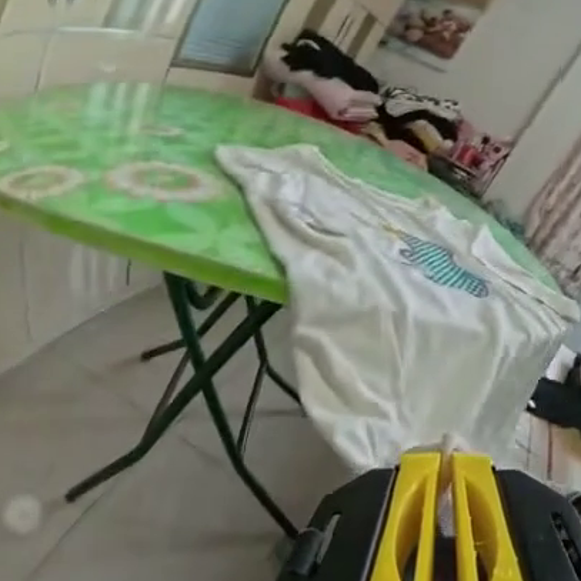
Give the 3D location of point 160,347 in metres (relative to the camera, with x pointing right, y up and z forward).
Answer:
(-0.432, -0.160, 1.347)

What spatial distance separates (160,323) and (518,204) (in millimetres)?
2057

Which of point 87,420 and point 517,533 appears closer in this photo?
point 517,533

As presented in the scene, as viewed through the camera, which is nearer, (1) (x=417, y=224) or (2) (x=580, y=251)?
(1) (x=417, y=224)

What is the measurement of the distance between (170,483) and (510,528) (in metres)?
1.046

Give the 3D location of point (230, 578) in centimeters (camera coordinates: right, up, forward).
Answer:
(-17.9, -61.4, 75.7)

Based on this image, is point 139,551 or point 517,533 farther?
point 139,551

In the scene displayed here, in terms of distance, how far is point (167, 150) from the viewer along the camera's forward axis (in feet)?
1.677

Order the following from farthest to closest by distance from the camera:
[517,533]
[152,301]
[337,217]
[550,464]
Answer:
1. [152,301]
2. [550,464]
3. [337,217]
4. [517,533]

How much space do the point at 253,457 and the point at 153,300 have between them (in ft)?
2.686

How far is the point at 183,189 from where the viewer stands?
40.5 cm

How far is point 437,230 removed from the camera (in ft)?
1.959

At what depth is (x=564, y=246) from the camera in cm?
198.0

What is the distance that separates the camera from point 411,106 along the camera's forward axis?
209.3cm

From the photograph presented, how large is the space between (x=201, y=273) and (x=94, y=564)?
824 mm

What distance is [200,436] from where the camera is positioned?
1.104m

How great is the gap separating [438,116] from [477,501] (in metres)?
2.364

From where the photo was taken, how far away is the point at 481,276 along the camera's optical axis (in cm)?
49.7

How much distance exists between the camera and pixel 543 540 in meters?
0.061

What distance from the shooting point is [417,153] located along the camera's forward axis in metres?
2.125

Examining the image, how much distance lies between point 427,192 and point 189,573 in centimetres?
101.5

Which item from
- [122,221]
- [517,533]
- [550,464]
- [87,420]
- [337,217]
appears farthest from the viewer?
[87,420]

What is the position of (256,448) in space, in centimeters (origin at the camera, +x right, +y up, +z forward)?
(-11.0, -42.7, 108.2)
